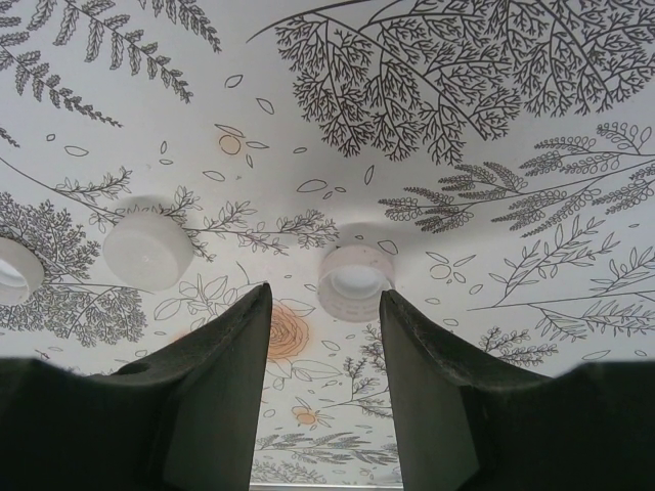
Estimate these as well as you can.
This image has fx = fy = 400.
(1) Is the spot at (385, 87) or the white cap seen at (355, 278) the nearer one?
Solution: spot at (385, 87)
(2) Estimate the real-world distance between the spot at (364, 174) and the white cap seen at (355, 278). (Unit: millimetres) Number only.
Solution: 44
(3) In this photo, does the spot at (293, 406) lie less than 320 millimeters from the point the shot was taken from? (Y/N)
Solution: Y
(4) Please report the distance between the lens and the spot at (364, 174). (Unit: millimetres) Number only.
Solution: 141
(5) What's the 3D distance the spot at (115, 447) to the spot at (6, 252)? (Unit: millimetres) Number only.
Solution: 169
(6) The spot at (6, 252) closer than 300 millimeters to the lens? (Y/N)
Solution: Y
